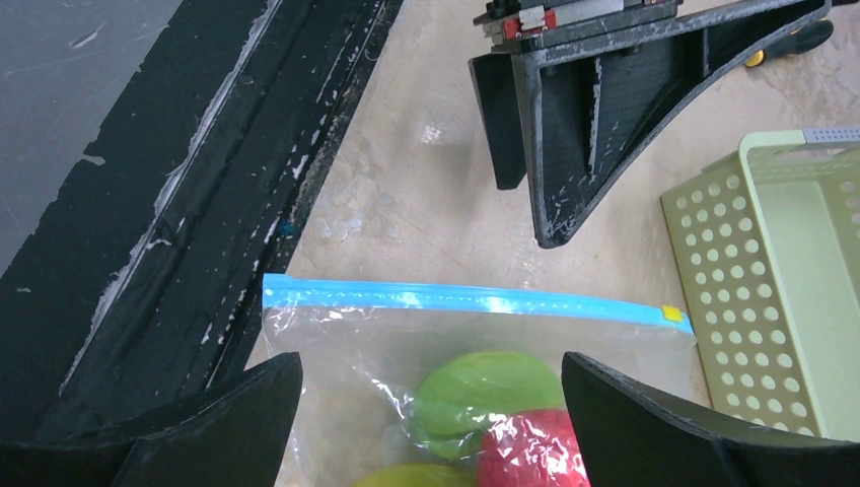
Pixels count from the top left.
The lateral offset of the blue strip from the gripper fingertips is 6.8 cm left.
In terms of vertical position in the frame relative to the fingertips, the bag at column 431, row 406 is further down.
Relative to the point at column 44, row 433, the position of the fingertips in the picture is higher.
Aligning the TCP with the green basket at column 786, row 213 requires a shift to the right.
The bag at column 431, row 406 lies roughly 9.9 cm from the fingertips.
